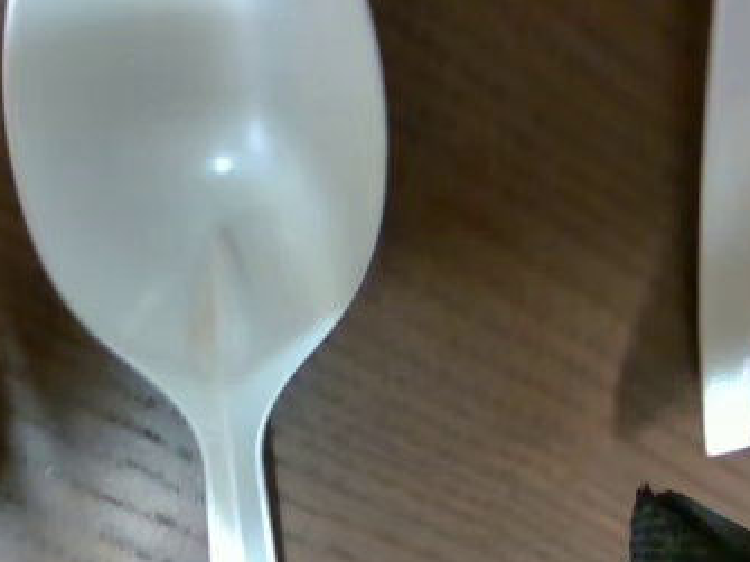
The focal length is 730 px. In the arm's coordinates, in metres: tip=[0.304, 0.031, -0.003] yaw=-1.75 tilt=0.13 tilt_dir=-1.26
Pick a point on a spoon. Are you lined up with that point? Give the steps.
Spoon: at (195, 113)
Spot straight below the gripper: (269, 493)
Offset right in the image: about -0.009 m
Offset up in the image: about 0.053 m
Image right, in the arm's axes = (cos(yaw), sin(yaw)) = (cos(-1.75), sin(-1.75)) = (-0.178, -0.984)
Image up, in the arm's axes = (-sin(yaw), cos(yaw)) = (0.984, -0.178)
Move = offset right * image right + offset up * image up = -0.009 * (-0.178, -0.984) + 0.053 * (0.984, -0.178) = (0.054, -0.001) m
Goal = tip + move = (0.304, 0.031) + (0.054, -0.001) = (0.358, 0.030) m
Distance to move = sqrt(0.054^2 + (-0.001)^2) = 0.054 m
Lined up (within 0.02 m)? 0.054 >= 0.02, so no
